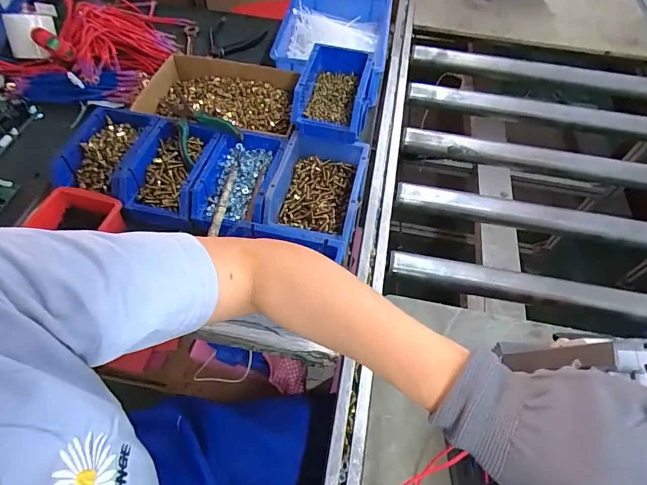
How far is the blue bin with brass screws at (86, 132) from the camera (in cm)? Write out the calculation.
Edge pixels: (52, 184), (160, 118)
Physical span ≈ 19.4 cm
Span in the image = √((160 - 52)² + (184 - 118)²) = 127 px
Focal length ≈ 400 px
Depth = focal length × physical span / span in the image = 400 × 19.4 / 127 = 61.1 cm
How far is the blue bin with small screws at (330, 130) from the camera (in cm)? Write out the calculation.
Edge pixels: (339, 47), (322, 138)
Physical span ≈ 14.6 cm
Span in the image = √((339 - 322)² + (138 - 47)²) = 93 px
Depth = focal length × physical span / span in the image = 400 × 14.6 / 93 = 62.8 cm
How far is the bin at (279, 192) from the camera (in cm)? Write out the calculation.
Edge pixels: (356, 142), (321, 253)
Physical span ≈ 17.0 cm
Span in the image = √((356 - 321)² + (253 - 142)²) = 116 px
Depth = focal length × physical span / span in the image = 400 × 17.0 / 116 = 58.6 cm
